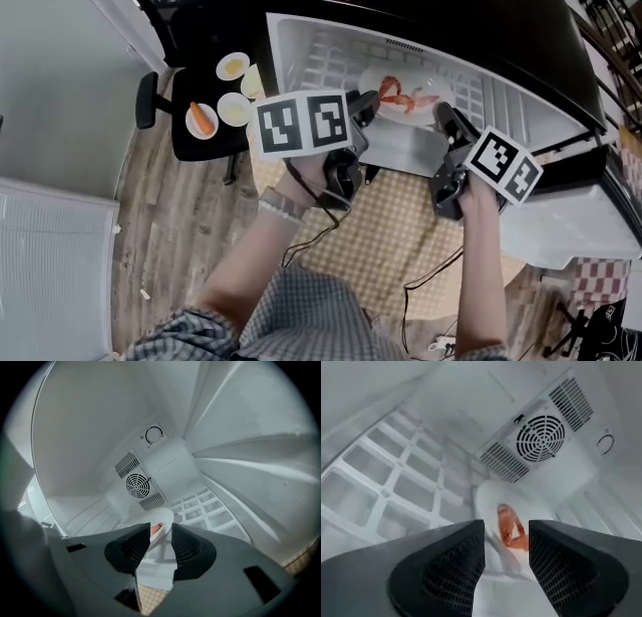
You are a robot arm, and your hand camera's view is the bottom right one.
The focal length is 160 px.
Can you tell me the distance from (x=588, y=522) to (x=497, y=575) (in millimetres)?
248

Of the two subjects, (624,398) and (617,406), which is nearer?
(624,398)

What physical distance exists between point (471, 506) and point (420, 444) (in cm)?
7.5

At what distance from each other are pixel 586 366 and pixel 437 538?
0.262 m

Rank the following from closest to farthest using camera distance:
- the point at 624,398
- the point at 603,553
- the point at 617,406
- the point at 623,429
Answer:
1. the point at 603,553
2. the point at 624,398
3. the point at 617,406
4. the point at 623,429

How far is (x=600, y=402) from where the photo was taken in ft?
0.631

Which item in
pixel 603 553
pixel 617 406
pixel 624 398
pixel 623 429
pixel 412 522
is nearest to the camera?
pixel 603 553

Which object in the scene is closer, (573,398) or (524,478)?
(573,398)

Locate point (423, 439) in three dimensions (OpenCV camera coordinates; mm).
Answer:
(-60, -48, 158)

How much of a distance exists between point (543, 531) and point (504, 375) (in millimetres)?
178

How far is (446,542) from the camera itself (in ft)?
0.268

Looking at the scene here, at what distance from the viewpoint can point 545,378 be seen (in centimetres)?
16.8

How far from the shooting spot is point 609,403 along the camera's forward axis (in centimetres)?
19.1

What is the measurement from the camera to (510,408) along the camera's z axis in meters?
0.196

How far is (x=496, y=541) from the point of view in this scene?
0.455 feet

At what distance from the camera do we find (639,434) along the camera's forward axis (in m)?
0.184

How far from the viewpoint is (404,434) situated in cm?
13.7

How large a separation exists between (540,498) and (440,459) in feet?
0.787

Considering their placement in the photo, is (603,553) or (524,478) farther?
(524,478)

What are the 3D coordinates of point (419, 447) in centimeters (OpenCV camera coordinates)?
(-5.8, -3.6, 14.6)

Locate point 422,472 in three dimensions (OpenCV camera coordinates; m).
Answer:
(-0.047, -0.012, 0.131)

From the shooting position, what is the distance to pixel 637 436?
0.639 ft

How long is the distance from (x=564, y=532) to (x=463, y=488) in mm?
103
